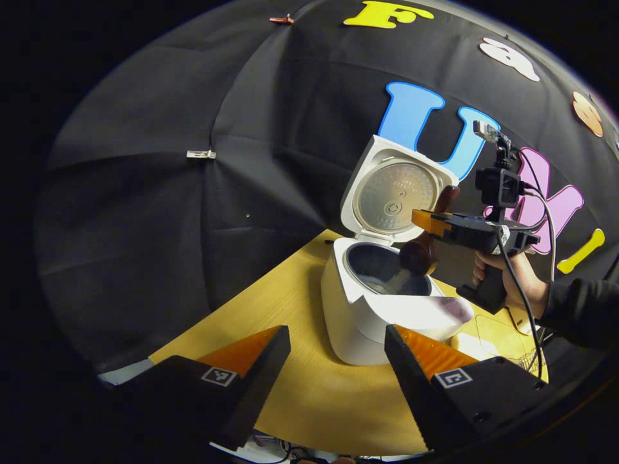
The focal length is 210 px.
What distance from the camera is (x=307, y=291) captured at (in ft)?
1.533

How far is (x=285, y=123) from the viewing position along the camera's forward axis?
585 millimetres

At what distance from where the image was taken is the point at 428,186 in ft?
1.294

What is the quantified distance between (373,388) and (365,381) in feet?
0.071

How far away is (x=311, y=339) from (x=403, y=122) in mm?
622

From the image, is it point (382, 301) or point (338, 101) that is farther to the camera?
point (338, 101)

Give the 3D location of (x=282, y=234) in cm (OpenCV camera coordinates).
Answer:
(-11.1, 1.0, 82.3)

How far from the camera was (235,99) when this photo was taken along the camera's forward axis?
0.489 metres

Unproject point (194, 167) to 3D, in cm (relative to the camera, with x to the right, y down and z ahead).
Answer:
(-35.3, -21.7, 52.7)

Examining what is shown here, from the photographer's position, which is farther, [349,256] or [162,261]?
[162,261]

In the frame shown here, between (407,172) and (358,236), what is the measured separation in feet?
0.660

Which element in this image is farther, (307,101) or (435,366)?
(307,101)

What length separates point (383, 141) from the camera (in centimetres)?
32.7

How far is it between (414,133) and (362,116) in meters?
0.156

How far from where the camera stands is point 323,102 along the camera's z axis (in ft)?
1.656

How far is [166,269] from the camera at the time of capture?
552 millimetres

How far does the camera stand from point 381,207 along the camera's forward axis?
1.431ft
